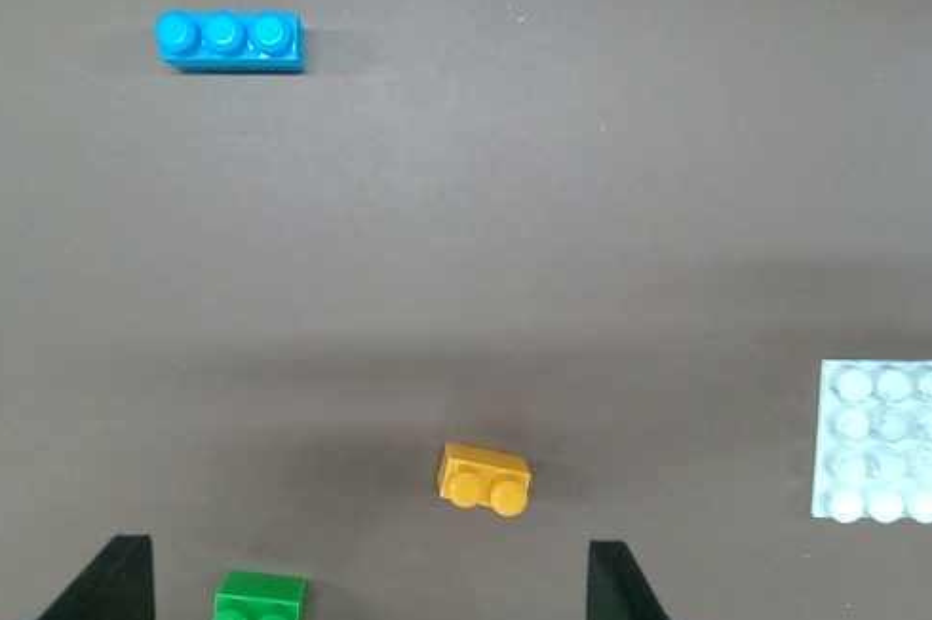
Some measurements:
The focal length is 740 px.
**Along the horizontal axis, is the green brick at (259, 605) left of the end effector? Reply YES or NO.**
YES

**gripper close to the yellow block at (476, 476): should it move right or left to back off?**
left

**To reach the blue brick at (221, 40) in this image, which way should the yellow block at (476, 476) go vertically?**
up

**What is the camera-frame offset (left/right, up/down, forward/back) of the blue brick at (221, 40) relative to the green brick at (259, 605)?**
1.5 centimeters left, 39.8 centimeters up and 4.8 centimeters back

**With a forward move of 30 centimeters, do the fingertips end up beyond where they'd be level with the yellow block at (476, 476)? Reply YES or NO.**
NO

